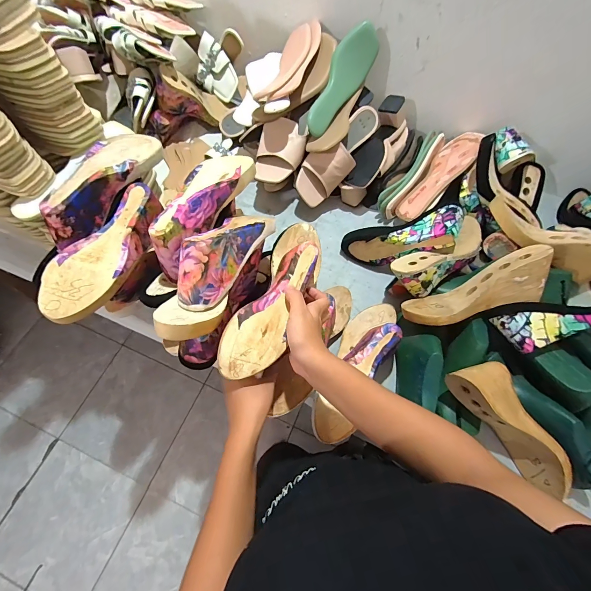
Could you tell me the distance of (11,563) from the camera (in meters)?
1.069

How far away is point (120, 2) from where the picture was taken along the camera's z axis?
0.712 meters

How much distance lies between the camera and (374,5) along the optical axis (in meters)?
0.619

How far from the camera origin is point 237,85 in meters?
0.812

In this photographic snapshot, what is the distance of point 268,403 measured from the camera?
1.314 ft

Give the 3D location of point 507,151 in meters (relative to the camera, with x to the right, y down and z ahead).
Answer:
(0.411, -0.280, 0.602)

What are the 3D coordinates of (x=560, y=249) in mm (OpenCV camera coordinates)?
(465, -81, 545)

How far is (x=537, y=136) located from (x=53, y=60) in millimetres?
967

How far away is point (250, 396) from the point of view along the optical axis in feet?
1.296

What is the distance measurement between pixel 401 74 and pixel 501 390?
26.93 inches

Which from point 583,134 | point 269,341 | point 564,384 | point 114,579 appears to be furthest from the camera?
point 114,579

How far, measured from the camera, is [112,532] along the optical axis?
1105mm

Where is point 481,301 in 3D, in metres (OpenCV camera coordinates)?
(0.311, 0.010, 0.521)

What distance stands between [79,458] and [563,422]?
1.491m

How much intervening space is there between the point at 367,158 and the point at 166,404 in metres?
1.154

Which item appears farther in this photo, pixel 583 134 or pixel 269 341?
pixel 583 134

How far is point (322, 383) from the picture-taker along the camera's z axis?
1.166 ft

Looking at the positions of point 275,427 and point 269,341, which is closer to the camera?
point 269,341

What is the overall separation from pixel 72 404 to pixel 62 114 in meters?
1.193

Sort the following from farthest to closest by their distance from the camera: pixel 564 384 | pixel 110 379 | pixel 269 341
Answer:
pixel 110 379, pixel 564 384, pixel 269 341

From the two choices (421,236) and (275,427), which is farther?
(275,427)

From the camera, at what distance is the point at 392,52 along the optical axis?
0.669 meters

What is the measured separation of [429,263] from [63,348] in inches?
58.80
